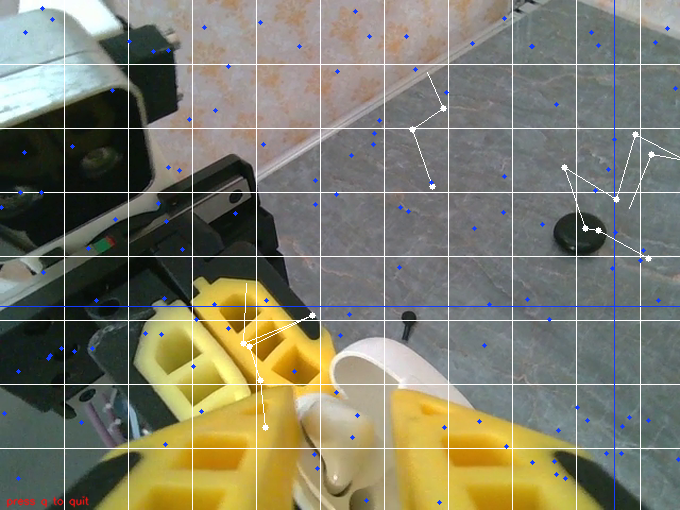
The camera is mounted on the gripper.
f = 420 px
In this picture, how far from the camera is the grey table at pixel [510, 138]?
54.8 centimeters, roughly.

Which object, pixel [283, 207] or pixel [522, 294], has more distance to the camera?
Pixel [283, 207] is farther.

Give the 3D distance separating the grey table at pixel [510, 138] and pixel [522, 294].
22.8 centimeters

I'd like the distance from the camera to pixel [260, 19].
Roughly 57.8 centimeters.

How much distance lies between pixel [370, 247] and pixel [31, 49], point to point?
Just about 45.7 centimeters.

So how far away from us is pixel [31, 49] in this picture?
Estimated at 7.6 centimeters.

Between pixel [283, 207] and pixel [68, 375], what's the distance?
Around 48.1 centimeters.

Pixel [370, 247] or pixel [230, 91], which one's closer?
Going with pixel [370, 247].

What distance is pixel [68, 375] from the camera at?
13.5 centimeters, roughly.

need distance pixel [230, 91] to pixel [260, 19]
Estimated: 11.2 centimeters.

